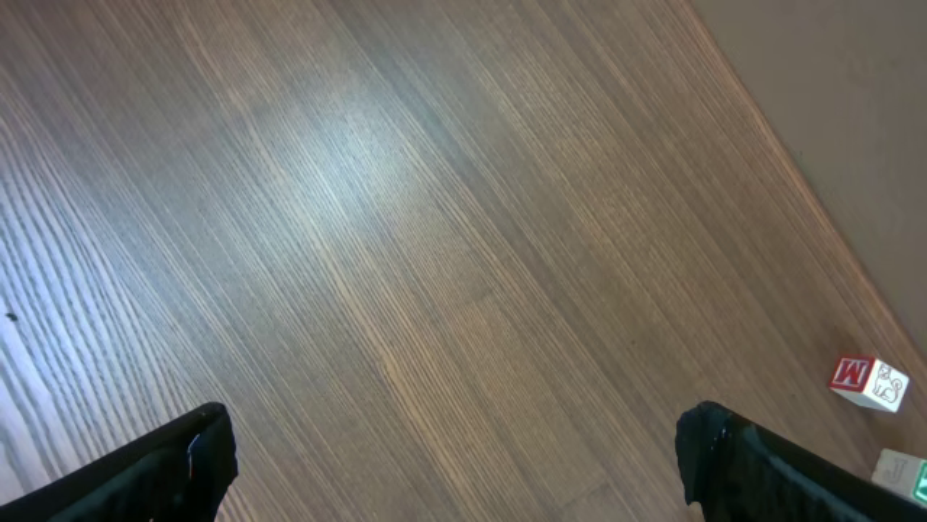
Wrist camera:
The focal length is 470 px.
What's the approach distance from the fingertips to the cube at pixel [866, 382] (centimetres)?
20.3 cm
Should the hand be moved left or right to match up with the cube at pixel [866, 382]?
right
